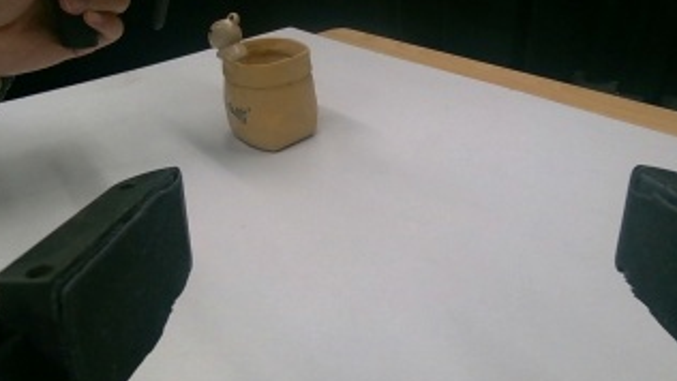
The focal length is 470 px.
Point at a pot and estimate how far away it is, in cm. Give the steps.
Position in the image: (273, 95)
Endpoints: (223, 90), (311, 71)
Size in pixels = sqrt((311 - 223)^2 + (90 - 71)^2) = 90 px
True size: about 7.5 cm
Distance from the camera = focal length * true size / size in pixels = 470 * 7.5 / 90 = 39.2 cm
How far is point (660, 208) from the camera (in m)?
0.08
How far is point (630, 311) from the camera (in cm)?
23.4
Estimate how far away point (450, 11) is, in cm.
160.3
